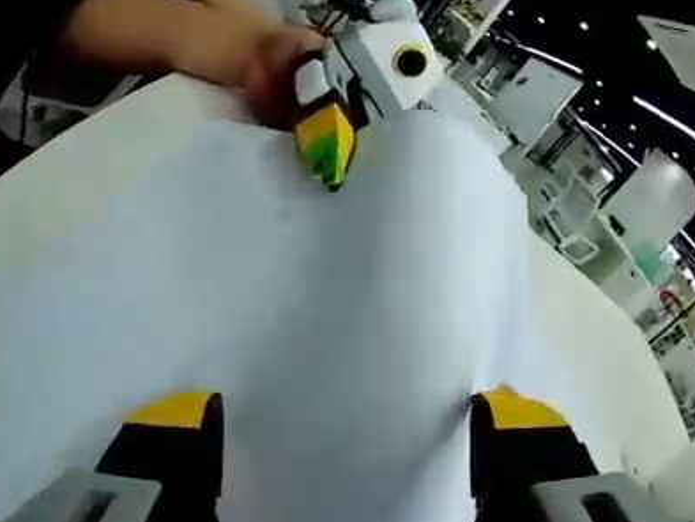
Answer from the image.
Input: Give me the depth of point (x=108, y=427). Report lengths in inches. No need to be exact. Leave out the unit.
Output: 4
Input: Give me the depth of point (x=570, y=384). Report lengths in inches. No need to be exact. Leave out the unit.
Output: 13
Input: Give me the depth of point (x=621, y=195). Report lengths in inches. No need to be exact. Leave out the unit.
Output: 183
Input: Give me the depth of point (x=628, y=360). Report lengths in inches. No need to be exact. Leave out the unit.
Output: 21
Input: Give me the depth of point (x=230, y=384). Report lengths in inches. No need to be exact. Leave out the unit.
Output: 6
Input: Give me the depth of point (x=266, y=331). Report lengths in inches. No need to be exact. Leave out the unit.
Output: 6
